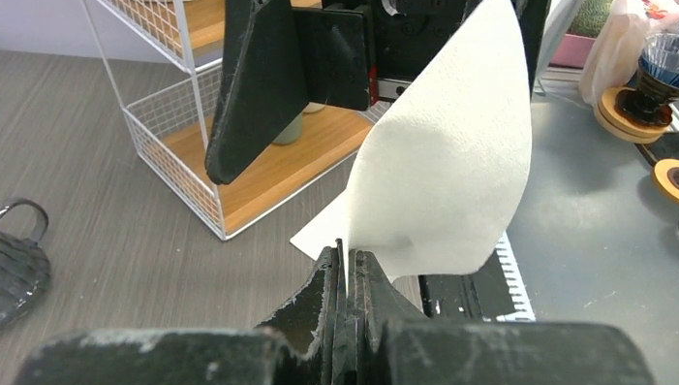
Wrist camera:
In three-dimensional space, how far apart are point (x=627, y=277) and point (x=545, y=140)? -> 0.267 m.
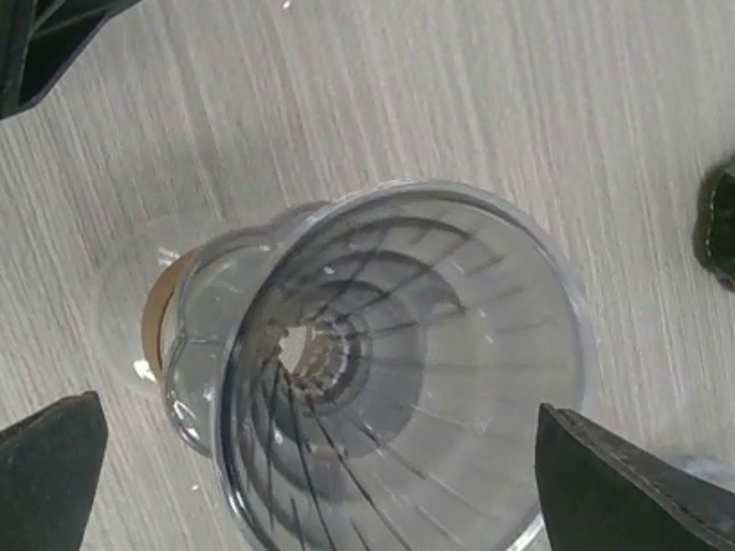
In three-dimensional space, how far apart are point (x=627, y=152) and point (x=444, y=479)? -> 0.332 m.
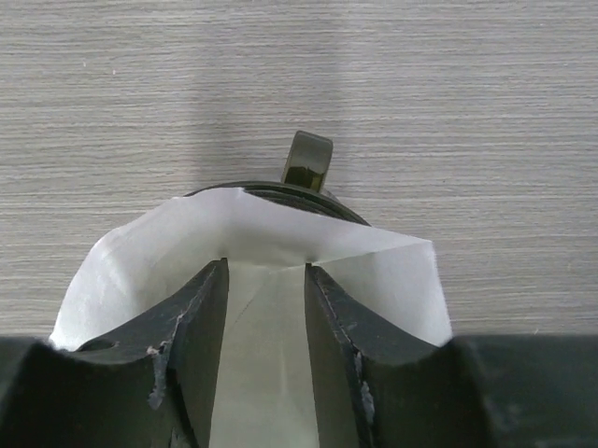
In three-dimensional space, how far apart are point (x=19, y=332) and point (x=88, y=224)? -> 0.101 m.
